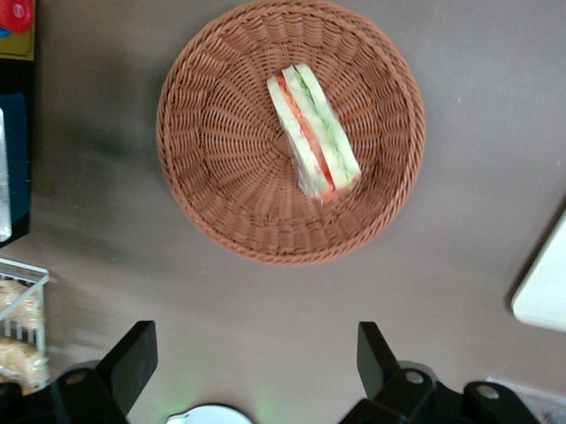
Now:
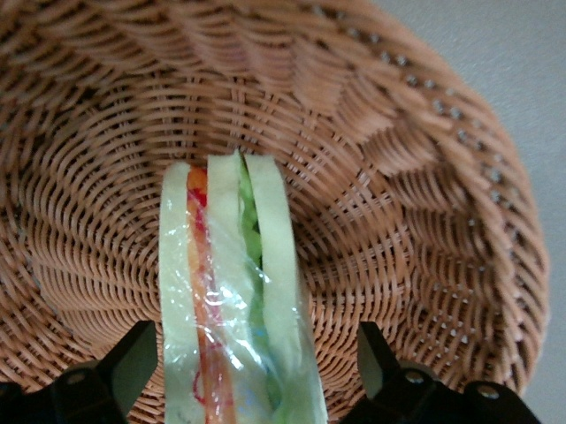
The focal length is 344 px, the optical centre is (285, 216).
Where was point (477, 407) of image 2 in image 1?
on the gripper
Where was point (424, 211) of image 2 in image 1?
[367, 69]
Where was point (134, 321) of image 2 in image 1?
[257, 175]
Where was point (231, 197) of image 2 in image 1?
[294, 79]
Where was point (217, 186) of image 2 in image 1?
[288, 77]
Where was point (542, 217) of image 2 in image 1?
[423, 65]
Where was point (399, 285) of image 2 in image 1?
[372, 114]
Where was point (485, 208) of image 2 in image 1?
[377, 50]
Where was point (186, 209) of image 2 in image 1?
[279, 88]
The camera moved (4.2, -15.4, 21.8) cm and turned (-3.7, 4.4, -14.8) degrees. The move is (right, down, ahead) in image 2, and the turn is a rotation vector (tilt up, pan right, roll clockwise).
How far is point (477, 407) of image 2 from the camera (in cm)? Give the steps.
In image 1: it moves with the camera, so can't triangulate
Estimated depth ~ 9.1 cm
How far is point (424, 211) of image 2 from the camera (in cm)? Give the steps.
In image 1: (367, 69)
Lens distortion: small
Without the rotation = (367, 69) rotated by (3.7, -4.4, 14.8) degrees = (379, 68)
Parallax in y = 68 - 211 = -143 px
Pixels from centre = 68 - 216 = -148 px
Depth = (focal length * move down - pixels from centre * move ahead) / parallax = (344 * (-15.4) - (-148) * 21.8) / (-143) = (-5297.6 - (-3226.4)) / (-143) = -2071.2 / (-143) = 14.5 cm
